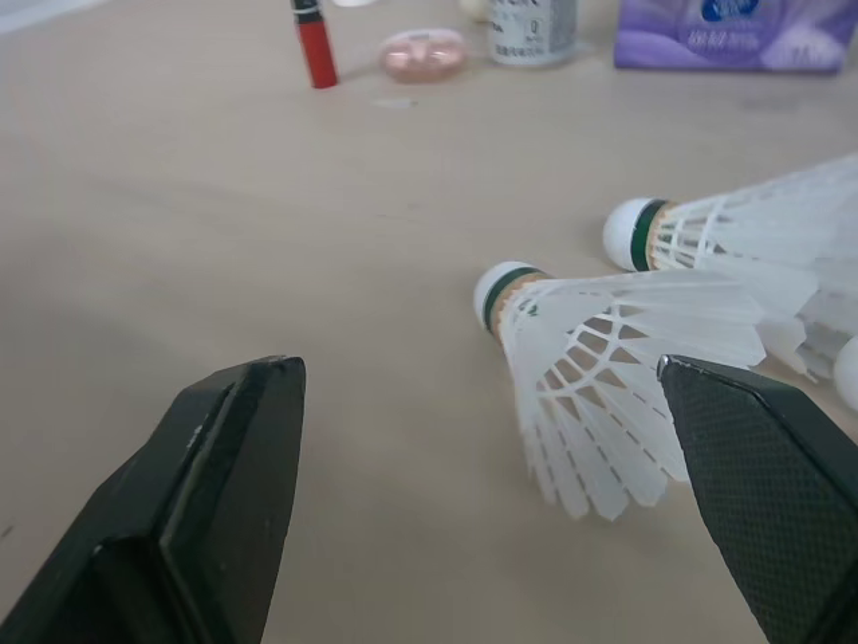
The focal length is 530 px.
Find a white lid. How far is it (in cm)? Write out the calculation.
Pixel: (618, 234)
Endpoints: (615, 263), (632, 201)
Apparent size = √((632 - 615)² + (263 - 201)²) = 64 px
Physical size ≈ 2.5 cm
Depth = focal length × physical size / apparent size = 530 × 2.5 / 64 = 20.7 cm
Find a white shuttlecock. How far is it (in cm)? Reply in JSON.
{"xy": [585, 405], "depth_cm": 15.4}
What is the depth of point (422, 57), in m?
0.367
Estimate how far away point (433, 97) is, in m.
0.365
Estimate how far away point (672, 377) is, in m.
0.097
